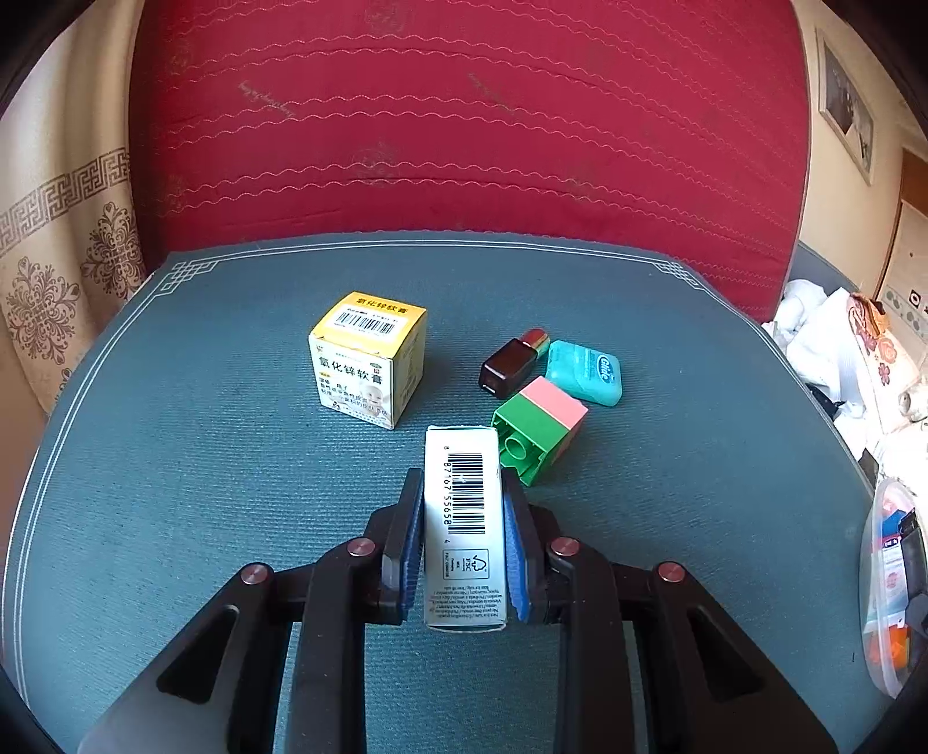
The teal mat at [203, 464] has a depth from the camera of 15.0 cm.
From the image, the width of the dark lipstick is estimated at 2.4 cm.
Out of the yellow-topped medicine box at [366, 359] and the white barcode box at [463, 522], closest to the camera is the white barcode box.
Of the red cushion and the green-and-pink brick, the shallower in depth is the green-and-pink brick.
